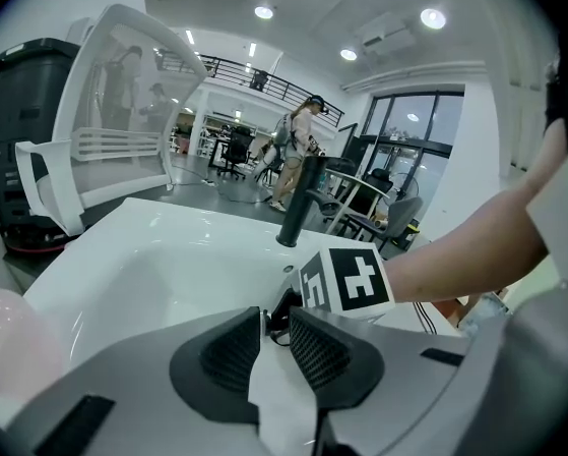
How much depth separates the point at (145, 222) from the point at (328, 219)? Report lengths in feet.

7.9 feet

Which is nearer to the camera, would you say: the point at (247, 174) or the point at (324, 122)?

The point at (247, 174)

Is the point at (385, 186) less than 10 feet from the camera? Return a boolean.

True

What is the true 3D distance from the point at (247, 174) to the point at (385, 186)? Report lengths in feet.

10.2 feet

